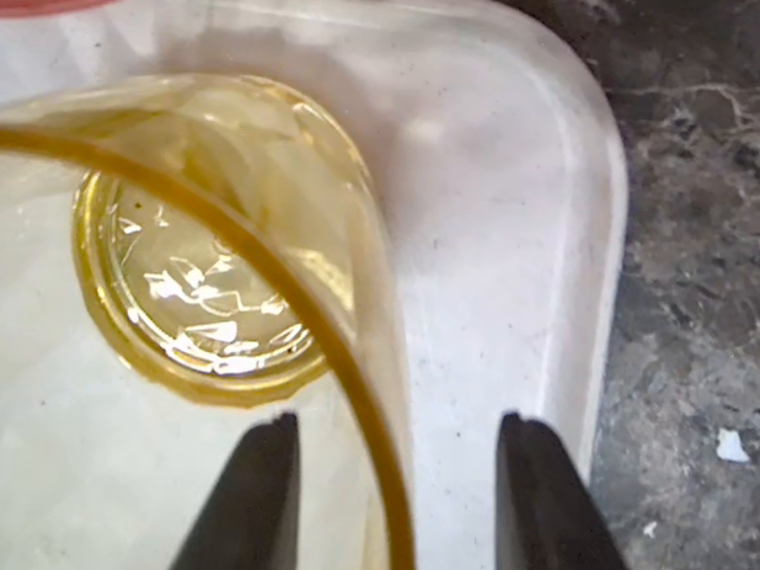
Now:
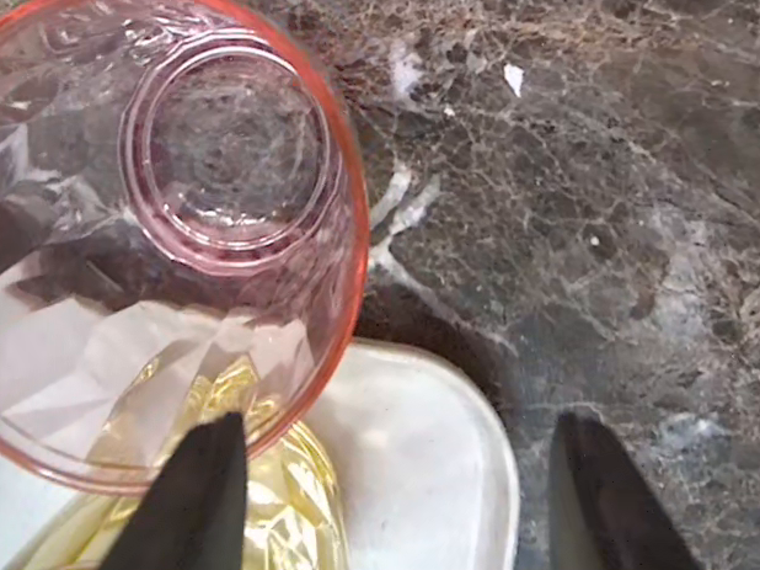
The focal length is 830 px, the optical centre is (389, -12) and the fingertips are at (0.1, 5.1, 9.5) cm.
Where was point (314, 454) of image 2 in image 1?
[337, 134]
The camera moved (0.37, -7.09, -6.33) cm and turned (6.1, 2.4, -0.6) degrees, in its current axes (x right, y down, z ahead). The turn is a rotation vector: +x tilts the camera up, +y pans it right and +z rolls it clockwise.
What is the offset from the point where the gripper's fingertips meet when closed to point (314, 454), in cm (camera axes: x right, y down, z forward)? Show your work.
Match in image 1: (337, 134)
Lens distortion: small, but non-square pixels can throw off triangulation
Estimated depth ~ 22.2 cm
Right of the camera ~ -2.0 cm
Down from the camera ~ 11.6 cm
Offset = (right, down, depth) - fingertips = (-2.0, 11.6, 22.2) - (0.1, 5.1, 9.5) = (-2.1, 6.5, 12.7) cm
Between the fingers? no
